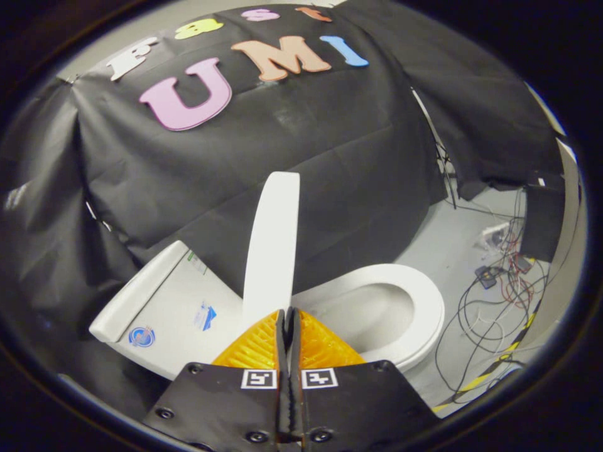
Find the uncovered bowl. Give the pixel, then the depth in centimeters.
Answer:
(362, 314), 43.8 centimeters

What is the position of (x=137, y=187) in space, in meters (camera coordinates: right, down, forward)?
(-0.534, -0.155, 0.509)

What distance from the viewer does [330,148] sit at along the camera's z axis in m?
0.67

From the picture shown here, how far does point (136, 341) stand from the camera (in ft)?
0.56

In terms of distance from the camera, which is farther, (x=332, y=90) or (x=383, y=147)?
(x=383, y=147)

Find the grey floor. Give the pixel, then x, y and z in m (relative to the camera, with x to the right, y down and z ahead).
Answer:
[450,245], at (0.739, 0.098, 0.819)

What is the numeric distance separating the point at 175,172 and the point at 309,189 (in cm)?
45.4

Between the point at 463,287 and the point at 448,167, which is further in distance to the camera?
the point at 448,167

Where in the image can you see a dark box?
(541, 220)

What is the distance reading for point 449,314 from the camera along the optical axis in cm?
53.2

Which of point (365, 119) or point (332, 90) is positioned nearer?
point (332, 90)

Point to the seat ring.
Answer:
[419,295]

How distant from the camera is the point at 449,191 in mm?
1167

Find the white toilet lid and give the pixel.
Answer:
(273, 238)

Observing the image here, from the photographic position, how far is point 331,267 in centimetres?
81.1

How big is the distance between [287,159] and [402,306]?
22.94 inches

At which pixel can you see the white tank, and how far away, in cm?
(161, 307), 25.8 cm

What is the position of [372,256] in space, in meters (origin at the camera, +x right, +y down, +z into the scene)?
(0.314, 0.152, 0.865)

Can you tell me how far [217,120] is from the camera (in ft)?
1.77

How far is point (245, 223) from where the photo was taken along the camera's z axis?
65.9 cm

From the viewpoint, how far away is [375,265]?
0.43m

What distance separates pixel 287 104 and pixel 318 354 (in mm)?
748

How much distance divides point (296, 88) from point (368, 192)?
52.8cm
